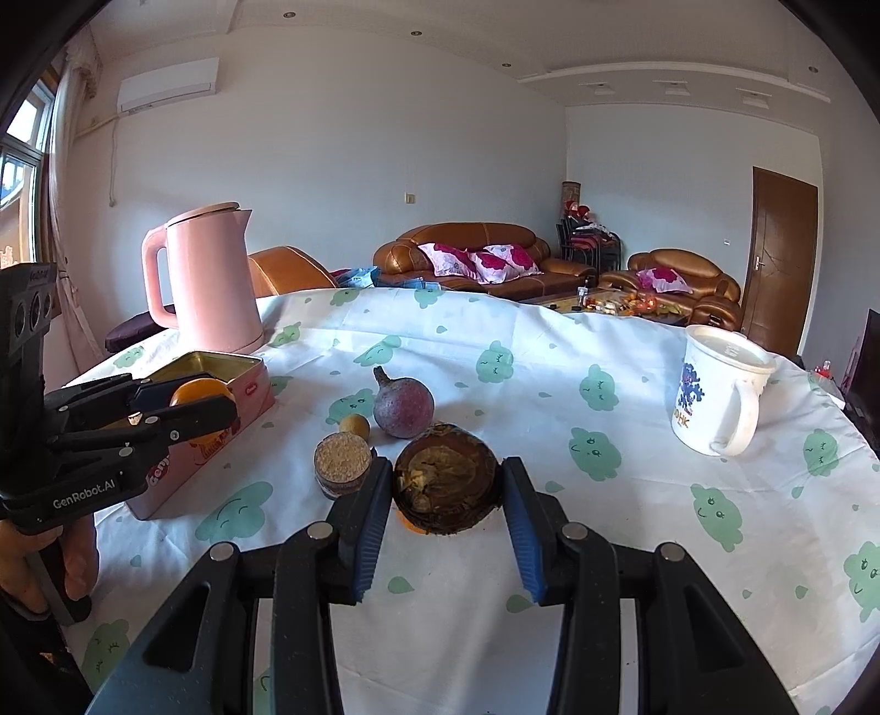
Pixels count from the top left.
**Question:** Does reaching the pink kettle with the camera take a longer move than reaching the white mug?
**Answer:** yes

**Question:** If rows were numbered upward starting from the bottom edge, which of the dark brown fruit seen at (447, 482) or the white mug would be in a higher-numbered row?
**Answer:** the white mug

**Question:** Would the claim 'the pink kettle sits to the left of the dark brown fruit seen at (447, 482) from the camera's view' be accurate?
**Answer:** yes

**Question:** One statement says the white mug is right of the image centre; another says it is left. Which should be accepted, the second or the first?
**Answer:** the first

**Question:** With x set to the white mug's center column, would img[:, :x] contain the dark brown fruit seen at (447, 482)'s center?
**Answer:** yes

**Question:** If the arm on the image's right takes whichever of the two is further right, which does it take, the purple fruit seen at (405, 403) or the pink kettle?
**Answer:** the purple fruit

